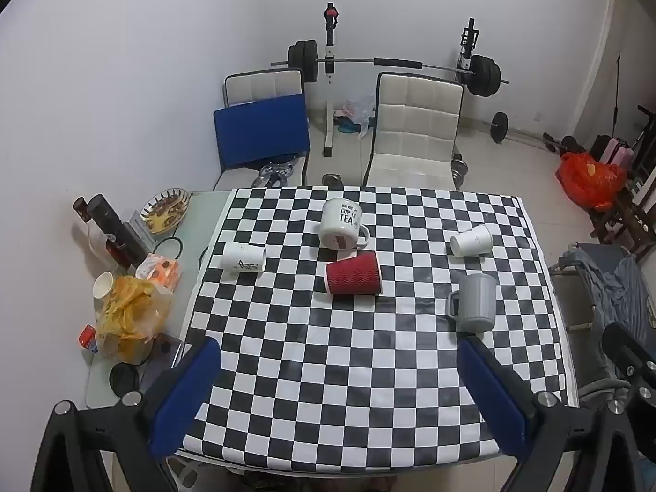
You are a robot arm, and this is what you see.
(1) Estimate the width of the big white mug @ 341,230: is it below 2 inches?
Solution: no
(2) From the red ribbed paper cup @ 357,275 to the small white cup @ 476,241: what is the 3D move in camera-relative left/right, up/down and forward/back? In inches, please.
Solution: right: 10.9 inches, then up: 2.7 inches, then forward: 2.3 inches
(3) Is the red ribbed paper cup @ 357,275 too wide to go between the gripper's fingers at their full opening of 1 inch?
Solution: yes
